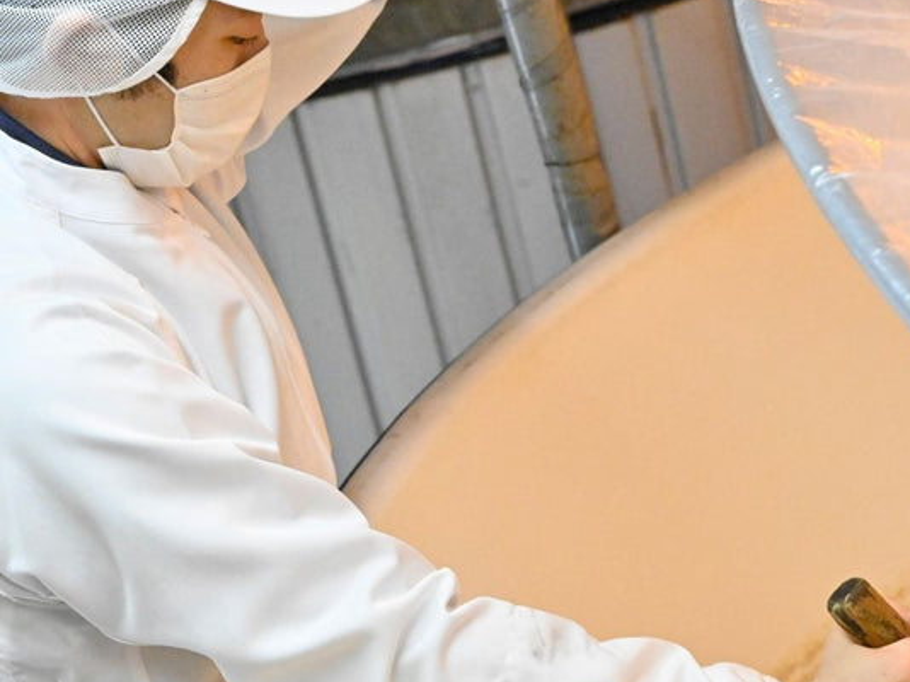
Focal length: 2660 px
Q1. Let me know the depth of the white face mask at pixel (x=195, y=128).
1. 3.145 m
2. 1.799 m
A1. 2

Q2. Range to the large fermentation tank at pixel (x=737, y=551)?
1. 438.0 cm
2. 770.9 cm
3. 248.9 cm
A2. 3

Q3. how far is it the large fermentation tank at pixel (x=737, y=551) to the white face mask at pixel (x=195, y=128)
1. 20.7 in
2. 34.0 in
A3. 2

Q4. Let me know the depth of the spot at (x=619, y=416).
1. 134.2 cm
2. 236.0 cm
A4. 2

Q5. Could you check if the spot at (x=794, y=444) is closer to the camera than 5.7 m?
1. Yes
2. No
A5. 1

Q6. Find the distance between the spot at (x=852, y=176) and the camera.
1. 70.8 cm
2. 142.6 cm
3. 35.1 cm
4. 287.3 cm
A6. 2

